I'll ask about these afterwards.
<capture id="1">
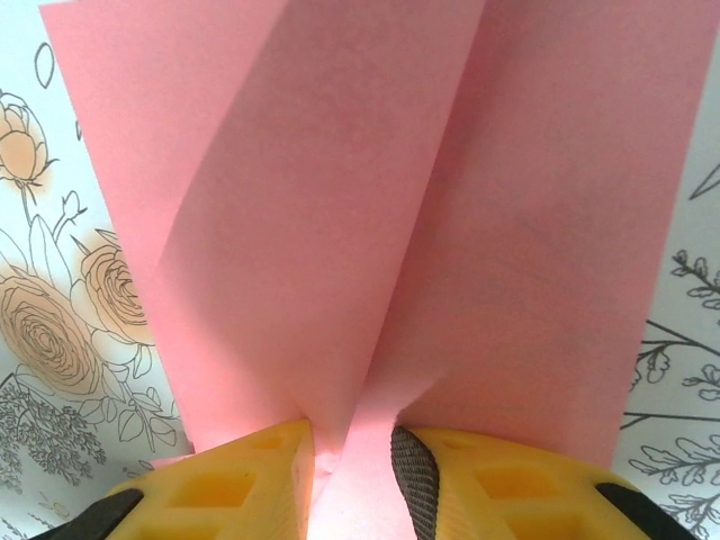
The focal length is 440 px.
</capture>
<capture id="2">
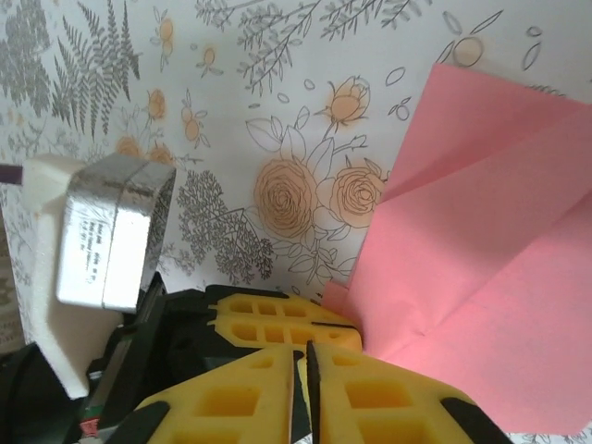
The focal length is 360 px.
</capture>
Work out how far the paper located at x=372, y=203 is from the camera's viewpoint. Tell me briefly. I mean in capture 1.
The distance from the camera to the paper located at x=372, y=203 is 6.9 centimeters.

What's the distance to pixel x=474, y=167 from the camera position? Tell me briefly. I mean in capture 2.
The camera sees pixel x=474, y=167 at a depth of 12.3 centimeters.

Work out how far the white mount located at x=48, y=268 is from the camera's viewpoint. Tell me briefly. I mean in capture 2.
From the lens, the white mount located at x=48, y=268 is about 10.6 centimeters away.

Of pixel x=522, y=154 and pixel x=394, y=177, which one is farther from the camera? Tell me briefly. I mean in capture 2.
Of the two, pixel x=394, y=177 and pixel x=522, y=154, the farther is pixel x=394, y=177.

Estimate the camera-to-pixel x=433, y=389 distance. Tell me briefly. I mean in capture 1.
Seen from the camera, pixel x=433, y=389 lies at a depth of 8.1 centimeters.

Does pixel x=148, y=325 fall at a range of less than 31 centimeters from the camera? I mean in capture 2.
Yes

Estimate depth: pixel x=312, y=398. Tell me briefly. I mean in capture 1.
The estimated depth of pixel x=312, y=398 from the camera is 9.3 centimeters.

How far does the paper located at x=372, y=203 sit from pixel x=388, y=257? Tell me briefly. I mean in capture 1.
A string stretched from pixel x=388, y=257 to the paper located at x=372, y=203 would measure 0.9 centimeters.

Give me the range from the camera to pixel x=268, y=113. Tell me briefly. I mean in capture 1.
Along the camera's viewing axis, pixel x=268, y=113 is 6.8 centimeters out.

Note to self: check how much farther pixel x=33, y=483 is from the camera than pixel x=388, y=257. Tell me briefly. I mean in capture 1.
Subtracting the depth of pixel x=388, y=257 from that of pixel x=33, y=483 gives 9.4 centimeters.

